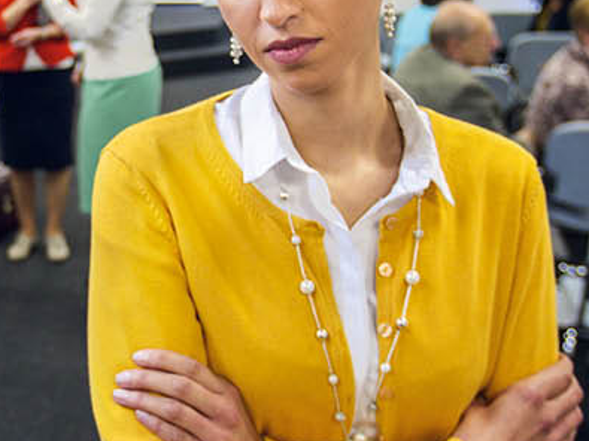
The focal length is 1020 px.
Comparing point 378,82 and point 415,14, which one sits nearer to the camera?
point 378,82

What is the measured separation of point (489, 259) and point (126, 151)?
363 millimetres

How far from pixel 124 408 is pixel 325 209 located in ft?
0.86

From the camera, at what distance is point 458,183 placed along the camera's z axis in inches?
41.1

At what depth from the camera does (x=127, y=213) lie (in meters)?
0.94

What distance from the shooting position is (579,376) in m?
3.75

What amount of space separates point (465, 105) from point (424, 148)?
7.88 feet

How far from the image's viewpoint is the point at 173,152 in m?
0.97

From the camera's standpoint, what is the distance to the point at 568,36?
5891 millimetres

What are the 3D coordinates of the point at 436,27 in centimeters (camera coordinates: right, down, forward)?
(45, -63, 349)

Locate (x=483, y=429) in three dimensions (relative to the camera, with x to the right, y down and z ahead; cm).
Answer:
(17, 19, 102)

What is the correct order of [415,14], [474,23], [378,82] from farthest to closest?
[415,14] → [474,23] → [378,82]

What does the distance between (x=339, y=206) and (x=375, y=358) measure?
146 mm

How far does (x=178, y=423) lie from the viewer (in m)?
0.92

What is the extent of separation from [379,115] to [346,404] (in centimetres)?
28

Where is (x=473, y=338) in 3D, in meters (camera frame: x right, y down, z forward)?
(0.16, 0.11, 1.03)

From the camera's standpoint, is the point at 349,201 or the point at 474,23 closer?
the point at 349,201

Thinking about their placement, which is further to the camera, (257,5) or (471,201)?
(471,201)

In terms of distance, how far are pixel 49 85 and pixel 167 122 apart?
135 inches

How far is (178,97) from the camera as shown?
338 inches

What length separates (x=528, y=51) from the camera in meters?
5.73

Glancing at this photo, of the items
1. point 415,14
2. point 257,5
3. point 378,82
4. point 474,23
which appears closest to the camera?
point 257,5

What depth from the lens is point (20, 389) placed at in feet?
11.5
